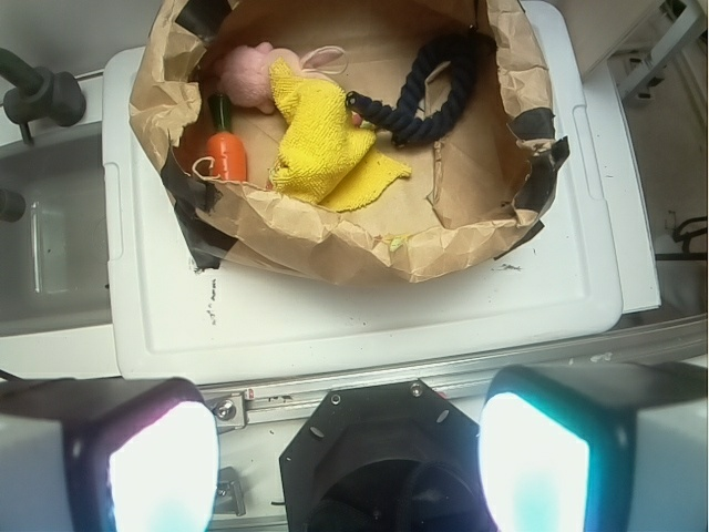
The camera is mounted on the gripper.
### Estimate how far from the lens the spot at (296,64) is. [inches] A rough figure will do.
10 inches

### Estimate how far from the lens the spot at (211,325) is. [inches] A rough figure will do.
11 inches

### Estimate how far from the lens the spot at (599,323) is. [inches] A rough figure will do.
11 inches

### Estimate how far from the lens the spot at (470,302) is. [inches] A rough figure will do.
11 inches

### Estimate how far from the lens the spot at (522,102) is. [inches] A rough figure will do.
8 inches

